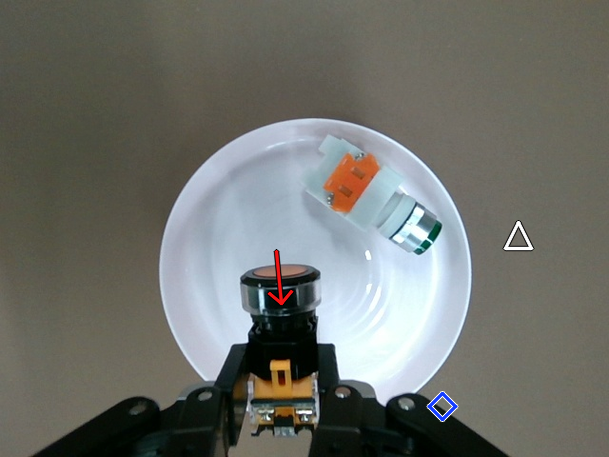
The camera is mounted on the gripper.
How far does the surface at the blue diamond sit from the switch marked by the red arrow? 15.6 centimetres
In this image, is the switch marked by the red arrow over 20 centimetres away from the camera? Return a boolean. False
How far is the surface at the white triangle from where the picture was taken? 22.6 centimetres
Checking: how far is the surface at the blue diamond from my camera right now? 23.7 centimetres
